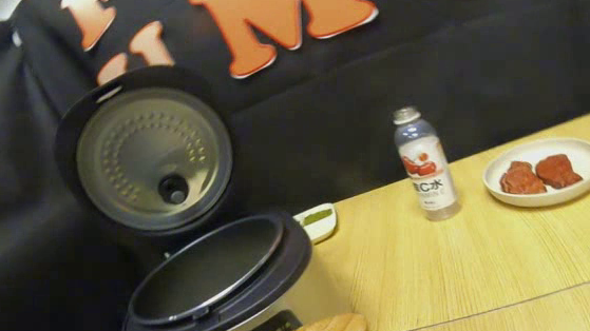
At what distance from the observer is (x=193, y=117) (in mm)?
406

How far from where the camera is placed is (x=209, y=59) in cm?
77.9

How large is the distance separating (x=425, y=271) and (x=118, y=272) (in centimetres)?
90.2

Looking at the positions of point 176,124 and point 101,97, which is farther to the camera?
point 176,124

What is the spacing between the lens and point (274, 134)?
814 mm

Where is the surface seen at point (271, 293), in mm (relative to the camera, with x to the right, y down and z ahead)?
(-20, 114, 249)

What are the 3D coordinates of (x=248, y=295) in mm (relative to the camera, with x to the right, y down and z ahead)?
(-40, 121, 257)

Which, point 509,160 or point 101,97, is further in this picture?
point 509,160

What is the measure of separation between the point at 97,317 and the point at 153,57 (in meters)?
0.828

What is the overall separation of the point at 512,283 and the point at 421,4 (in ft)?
2.034

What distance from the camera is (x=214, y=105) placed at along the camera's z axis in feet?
1.305

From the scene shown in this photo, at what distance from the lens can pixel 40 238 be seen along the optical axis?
28.17 inches

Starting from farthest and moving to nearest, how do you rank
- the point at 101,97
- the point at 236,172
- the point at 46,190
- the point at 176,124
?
1. the point at 46,190
2. the point at 236,172
3. the point at 176,124
4. the point at 101,97

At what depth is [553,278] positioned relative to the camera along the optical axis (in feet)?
0.817

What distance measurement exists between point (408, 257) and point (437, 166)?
16.1 centimetres

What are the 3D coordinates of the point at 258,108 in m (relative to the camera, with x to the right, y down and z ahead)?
(-0.090, -0.157, 0.798)

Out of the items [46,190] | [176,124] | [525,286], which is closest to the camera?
[525,286]

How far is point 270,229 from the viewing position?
36.3 centimetres

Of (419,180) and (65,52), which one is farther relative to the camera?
(65,52)

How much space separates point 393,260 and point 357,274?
2.28 inches

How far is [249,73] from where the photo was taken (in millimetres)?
766

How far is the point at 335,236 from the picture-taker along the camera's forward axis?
0.633 metres

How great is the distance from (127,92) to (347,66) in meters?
0.491
